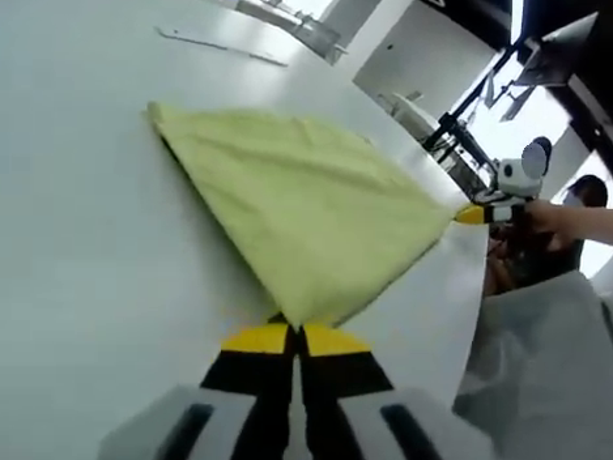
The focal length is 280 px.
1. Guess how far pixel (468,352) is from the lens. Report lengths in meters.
0.233 meters
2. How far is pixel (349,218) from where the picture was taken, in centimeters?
22.8 centimeters
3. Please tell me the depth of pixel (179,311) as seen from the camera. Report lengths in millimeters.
116 millimeters
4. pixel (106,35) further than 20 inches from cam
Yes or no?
no
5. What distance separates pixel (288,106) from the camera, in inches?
14.0 inches
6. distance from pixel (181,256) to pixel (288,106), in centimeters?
29.2 centimeters
